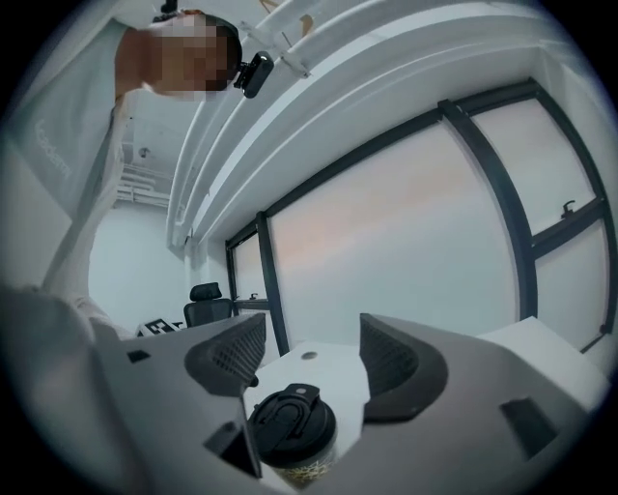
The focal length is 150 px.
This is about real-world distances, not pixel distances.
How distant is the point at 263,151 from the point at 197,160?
77.2 centimetres

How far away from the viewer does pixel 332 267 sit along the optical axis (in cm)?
101.0

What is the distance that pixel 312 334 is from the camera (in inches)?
42.96

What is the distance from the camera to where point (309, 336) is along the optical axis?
1.107m

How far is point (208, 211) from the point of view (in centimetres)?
154.2

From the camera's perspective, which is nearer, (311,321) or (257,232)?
(311,321)

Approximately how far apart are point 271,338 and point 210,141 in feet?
6.635

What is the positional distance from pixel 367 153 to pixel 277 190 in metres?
0.797

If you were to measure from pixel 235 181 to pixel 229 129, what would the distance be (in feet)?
1.832

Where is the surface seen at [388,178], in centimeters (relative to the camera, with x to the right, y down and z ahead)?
(47.1, -41.5, 78.5)

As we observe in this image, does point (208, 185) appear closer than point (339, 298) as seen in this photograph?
No

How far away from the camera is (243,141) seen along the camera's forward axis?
883 mm

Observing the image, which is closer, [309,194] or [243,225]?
[309,194]

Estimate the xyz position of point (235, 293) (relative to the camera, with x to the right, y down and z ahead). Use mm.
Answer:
(-1079, 666, 1880)

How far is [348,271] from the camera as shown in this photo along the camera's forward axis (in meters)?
0.936

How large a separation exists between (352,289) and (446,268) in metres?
0.558

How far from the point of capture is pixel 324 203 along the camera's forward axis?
1068mm

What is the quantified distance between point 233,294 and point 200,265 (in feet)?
2.670

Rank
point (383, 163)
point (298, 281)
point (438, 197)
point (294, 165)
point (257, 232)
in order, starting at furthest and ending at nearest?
point (257, 232)
point (298, 281)
point (294, 165)
point (383, 163)
point (438, 197)

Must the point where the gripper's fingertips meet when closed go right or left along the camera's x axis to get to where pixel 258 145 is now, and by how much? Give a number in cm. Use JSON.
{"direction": "left", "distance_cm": 39.3}

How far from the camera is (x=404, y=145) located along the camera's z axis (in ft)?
2.339

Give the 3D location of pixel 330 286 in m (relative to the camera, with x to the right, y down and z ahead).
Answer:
(0.137, 0.286, 1.013)

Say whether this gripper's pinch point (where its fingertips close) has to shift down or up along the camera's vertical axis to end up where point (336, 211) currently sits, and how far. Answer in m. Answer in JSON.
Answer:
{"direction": "up", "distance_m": 0.301}

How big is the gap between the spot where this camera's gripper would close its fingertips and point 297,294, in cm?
115.7

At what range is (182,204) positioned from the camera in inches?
64.62

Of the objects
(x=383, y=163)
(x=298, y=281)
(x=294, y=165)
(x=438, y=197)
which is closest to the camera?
(x=438, y=197)

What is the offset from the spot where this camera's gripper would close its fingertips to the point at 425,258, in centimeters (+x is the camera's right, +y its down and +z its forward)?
(61.0, 1.2, 55.2)
